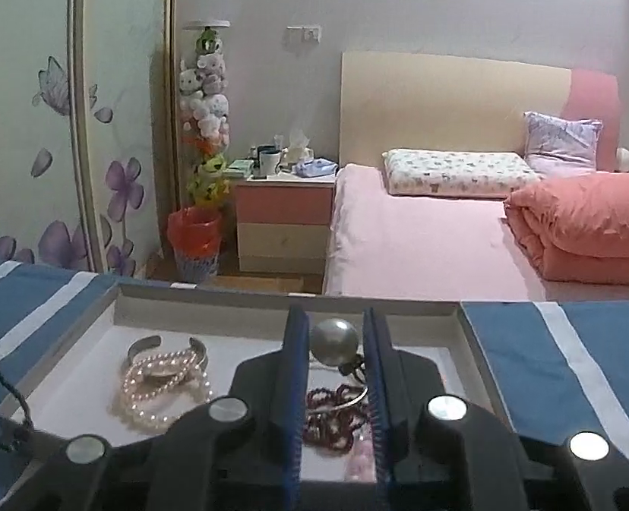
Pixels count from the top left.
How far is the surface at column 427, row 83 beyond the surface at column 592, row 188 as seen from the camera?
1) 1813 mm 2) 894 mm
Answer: 2
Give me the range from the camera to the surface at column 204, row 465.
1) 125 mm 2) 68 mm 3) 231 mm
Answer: 2
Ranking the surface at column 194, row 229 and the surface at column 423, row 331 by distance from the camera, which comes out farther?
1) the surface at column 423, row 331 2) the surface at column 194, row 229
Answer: 2
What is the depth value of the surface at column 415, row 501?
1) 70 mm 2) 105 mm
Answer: 1
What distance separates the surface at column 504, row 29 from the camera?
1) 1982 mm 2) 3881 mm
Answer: 1
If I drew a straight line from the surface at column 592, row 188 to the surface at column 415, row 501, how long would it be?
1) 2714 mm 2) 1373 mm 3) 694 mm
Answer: 2
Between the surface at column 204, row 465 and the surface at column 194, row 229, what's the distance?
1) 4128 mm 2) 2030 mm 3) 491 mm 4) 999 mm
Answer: 2
